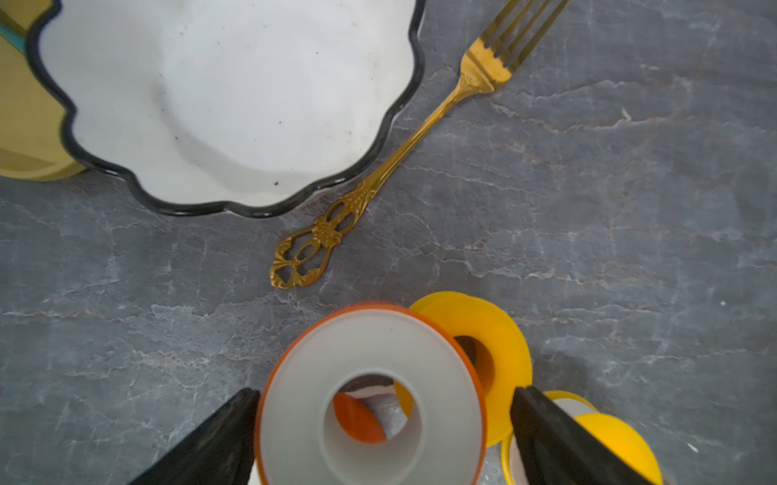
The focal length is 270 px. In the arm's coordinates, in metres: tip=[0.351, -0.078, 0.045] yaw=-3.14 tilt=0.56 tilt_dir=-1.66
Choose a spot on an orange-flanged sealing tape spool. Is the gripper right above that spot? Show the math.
Orange-flanged sealing tape spool: at (370, 339)
Where the gripper would land: (381, 360)
Offset right in the picture ≈ -0.005 m
Offset up in the picture ≈ 0.021 m
Picture right, in the arm's axes = (cos(yaw), sin(yaw)) = (cos(-3.14), sin(-3.14)) = (-1.000, -0.002)
Picture up, in the arm's axes = (-sin(yaw), cos(yaw)) = (0.002, -1.000)
Move = offset right · picture right + offset up · picture up = -0.005 · (-1.000, -0.002) + 0.021 · (0.002, -1.000) = (0.005, -0.021) m
New position = tip + move = (0.351, -0.078) + (0.005, -0.021) = (0.356, -0.099) m
Length of the move = √(0.005² + (-0.021)²) = 0.022 m
Lined up (within 0.02 m)? 0.022 ≥ 0.02, so no
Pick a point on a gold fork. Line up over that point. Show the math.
Gold fork: at (492, 59)
Where the gripper would land: (381, 360)
Offset right in the picture ≈ 0.059 m
Offset up in the picture ≈ 0.147 m
Picture right, in the arm's axes = (cos(yaw), sin(yaw)) = (cos(-3.14), sin(-3.14)) = (-1.000, -0.002)
Picture up, in the arm's axes = (-sin(yaw), cos(yaw)) = (0.002, -1.000)
Move = offset right · picture right + offset up · picture up = 0.059 · (-1.000, -0.002) + 0.147 · (0.002, -1.000) = (-0.059, -0.147) m
New position = tip + move = (0.351, -0.078) + (-0.059, -0.147) = (0.292, -0.225) m
Length of the move = √((-0.059)² + (-0.147)²) = 0.158 m
Lined up to begin with (within 0.02 m)? 0.158 ≥ 0.02, so no
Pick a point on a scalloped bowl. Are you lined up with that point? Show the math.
Scalloped bowl: at (236, 103)
Where the gripper would land: (381, 360)
Offset right in the picture ≈ -0.071 m
Offset up in the picture ≈ 0.118 m
Picture right, in the arm's axes = (cos(yaw), sin(yaw)) = (cos(-3.14), sin(-3.14)) = (-1.000, -0.002)
Picture up, in the arm's axes = (-sin(yaw), cos(yaw)) = (0.002, -1.000)
Move = offset right · picture right + offset up · picture up = -0.071 · (-1.000, -0.002) + 0.118 · (0.002, -1.000) = (0.071, -0.118) m
New position = tip + move = (0.351, -0.078) + (0.071, -0.118) = (0.422, -0.196) m
Length of the move = √(0.071² + (-0.118)²) = 0.138 m
Lined up (within 0.02 m)? 0.138 ≥ 0.02, so no
